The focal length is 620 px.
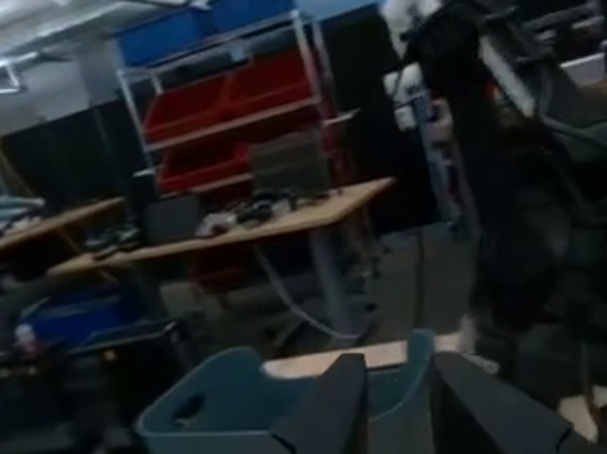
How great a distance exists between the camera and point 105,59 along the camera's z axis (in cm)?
501.1

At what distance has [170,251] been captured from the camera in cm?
284.8

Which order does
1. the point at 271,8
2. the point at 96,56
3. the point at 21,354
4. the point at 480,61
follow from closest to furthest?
the point at 480,61
the point at 21,354
the point at 271,8
the point at 96,56

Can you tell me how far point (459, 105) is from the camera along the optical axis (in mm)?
605

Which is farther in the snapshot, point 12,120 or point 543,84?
point 12,120

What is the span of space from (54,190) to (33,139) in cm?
42.7

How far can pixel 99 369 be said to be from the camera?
249.1 centimetres

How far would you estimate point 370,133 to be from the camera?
3.497 metres

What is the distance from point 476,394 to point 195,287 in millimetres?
3695

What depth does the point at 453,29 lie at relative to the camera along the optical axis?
578 millimetres

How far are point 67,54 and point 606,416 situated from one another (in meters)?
5.277

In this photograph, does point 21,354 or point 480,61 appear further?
point 21,354

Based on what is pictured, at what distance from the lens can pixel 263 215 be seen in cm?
282.3

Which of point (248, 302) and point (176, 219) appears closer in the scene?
point (176, 219)

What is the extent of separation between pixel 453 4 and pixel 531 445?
580 mm

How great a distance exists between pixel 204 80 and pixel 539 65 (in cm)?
313.4

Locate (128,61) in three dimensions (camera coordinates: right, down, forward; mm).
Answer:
(-973, -918, 3569)

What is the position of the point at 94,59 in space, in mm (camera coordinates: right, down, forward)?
(-1636, -1304, 5023)

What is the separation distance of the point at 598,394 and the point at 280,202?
252.5 cm

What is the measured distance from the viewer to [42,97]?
5127 mm

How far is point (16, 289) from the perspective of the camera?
3.414 meters

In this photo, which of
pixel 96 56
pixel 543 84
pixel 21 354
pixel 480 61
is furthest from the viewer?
pixel 96 56

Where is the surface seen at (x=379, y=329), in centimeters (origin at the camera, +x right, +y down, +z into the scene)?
(37.4, 50.5, 297.2)
